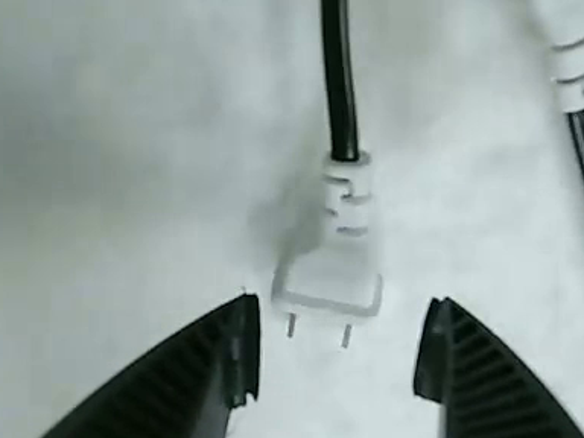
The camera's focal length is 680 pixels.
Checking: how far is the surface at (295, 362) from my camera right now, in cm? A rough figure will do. 17 cm
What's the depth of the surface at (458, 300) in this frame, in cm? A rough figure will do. 16 cm
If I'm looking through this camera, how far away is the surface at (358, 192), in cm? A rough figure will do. 14 cm
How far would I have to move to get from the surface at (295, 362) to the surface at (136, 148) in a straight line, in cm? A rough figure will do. 7 cm
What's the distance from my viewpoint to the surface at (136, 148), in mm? 141 mm
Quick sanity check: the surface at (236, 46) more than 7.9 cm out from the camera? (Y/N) Y
